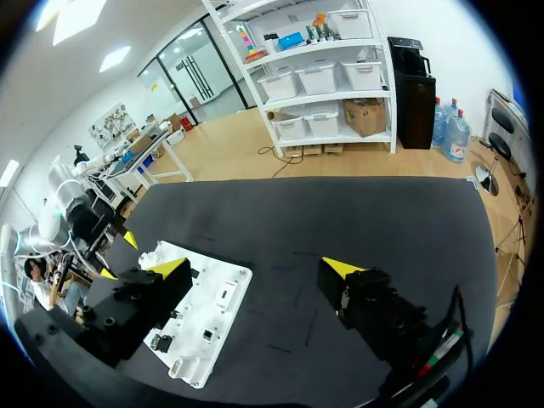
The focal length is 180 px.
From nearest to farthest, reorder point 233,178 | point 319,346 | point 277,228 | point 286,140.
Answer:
point 319,346
point 277,228
point 286,140
point 233,178

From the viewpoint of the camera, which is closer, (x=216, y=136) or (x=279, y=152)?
(x=279, y=152)

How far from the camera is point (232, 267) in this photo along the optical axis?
30.4cm

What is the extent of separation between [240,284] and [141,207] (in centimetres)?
62.1

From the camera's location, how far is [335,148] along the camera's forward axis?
141.7 cm

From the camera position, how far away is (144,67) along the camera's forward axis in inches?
95.31

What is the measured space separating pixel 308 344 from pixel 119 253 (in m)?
0.69

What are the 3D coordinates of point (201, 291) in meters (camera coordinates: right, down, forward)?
(-0.113, 0.171, 0.287)

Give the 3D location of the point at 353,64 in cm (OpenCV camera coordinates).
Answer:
(60.3, -90.0, 82.9)

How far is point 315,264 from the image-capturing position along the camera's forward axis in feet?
0.84

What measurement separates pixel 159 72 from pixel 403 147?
13.928ft

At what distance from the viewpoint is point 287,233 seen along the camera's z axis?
31.7cm

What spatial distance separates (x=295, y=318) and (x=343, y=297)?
188mm

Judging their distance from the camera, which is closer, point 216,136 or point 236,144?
point 236,144

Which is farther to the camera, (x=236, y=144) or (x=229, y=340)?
(x=236, y=144)

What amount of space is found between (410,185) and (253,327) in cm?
37.6

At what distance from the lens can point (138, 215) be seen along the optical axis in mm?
618

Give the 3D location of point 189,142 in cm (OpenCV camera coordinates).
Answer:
(-139.3, -108.1, 310.5)

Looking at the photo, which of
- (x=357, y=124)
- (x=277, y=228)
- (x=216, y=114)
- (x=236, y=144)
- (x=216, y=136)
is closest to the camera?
(x=277, y=228)

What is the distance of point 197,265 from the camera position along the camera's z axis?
1.098ft

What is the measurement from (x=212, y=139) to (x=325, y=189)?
267.2 cm

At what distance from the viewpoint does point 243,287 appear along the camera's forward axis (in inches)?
10.56

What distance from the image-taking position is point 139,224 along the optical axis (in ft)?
1.83
